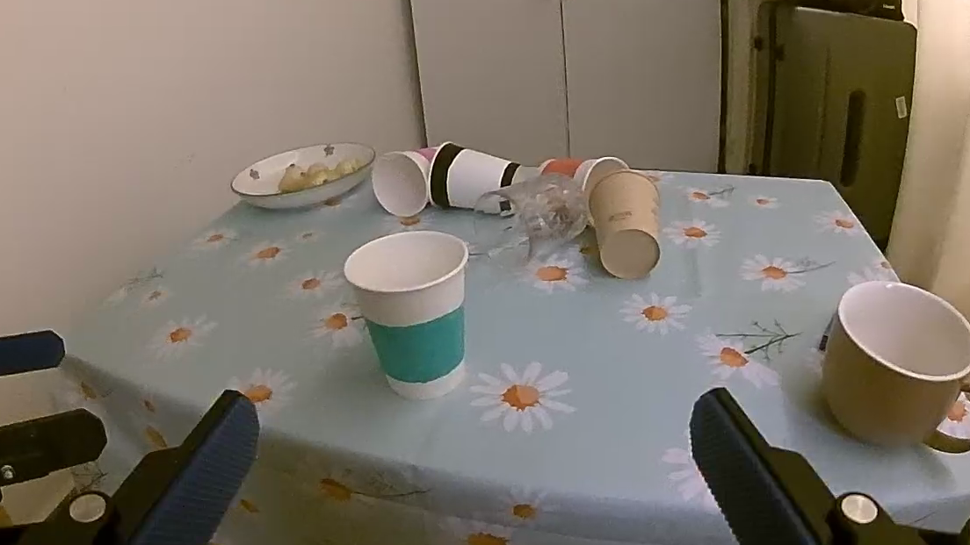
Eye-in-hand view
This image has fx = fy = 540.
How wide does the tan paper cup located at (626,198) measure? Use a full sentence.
The width of the tan paper cup located at (626,198) is 5.4 cm.
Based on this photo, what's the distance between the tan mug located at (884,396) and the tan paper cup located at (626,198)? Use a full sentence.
The Euclidean distance from the tan mug located at (884,396) to the tan paper cup located at (626,198) measures 28.0 cm.
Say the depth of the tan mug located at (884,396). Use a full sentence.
The camera's distance to the tan mug located at (884,396) comes out to 21.6 cm.
